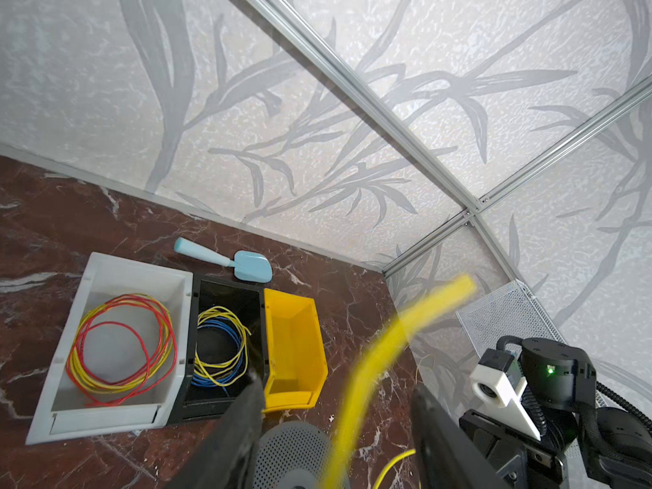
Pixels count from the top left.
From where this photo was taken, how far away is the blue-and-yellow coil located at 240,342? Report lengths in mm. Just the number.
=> 479
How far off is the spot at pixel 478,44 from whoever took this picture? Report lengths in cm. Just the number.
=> 49.4
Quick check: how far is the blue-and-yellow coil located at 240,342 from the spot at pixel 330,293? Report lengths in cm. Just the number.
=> 32.1
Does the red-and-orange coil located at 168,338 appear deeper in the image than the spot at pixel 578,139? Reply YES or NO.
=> NO
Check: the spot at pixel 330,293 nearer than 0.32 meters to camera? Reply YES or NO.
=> NO
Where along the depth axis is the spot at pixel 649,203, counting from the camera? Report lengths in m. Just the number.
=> 0.612
